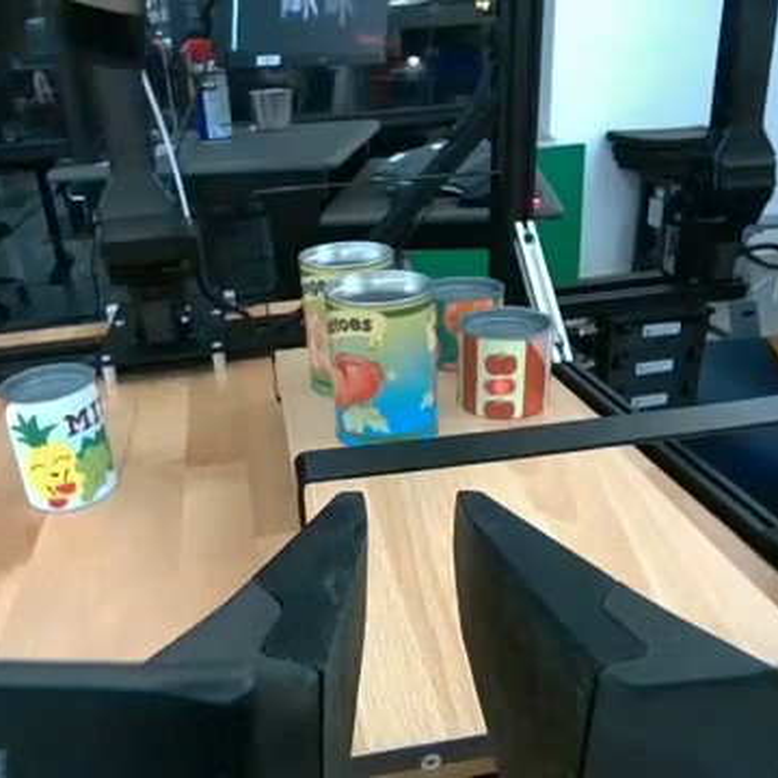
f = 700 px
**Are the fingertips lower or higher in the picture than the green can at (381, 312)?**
lower

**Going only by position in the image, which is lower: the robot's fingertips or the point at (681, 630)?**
the point at (681, 630)

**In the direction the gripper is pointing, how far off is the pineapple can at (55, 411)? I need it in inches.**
around 13 inches

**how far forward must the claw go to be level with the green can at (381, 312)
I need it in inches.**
around 12 inches

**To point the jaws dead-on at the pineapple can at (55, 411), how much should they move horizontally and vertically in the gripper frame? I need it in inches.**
left 8 inches / down 4 inches

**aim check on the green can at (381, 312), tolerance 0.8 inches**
no

